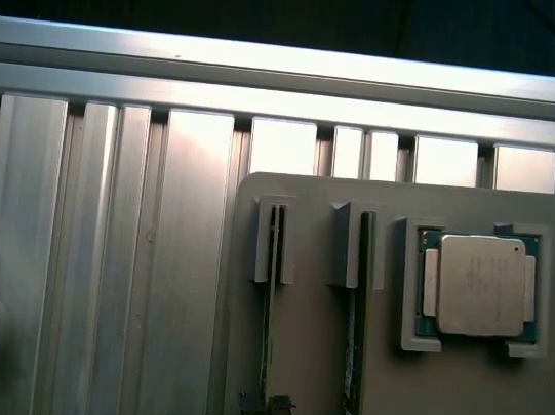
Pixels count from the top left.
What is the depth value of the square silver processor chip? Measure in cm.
17.0 cm
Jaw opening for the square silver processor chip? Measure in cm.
3.7 cm
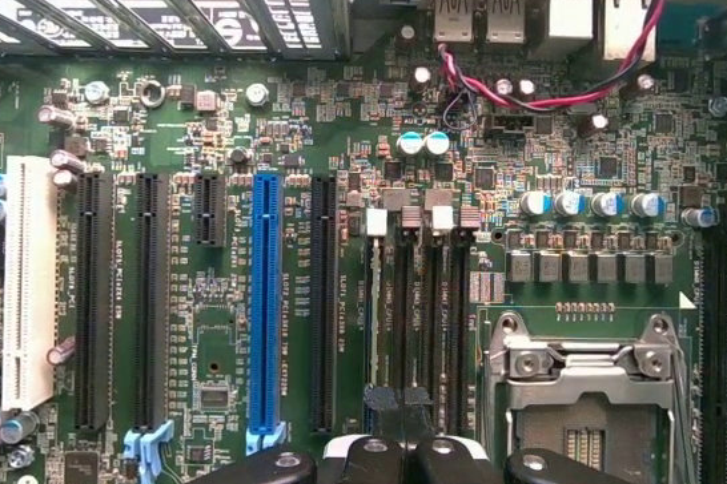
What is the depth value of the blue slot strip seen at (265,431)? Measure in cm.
18.0 cm
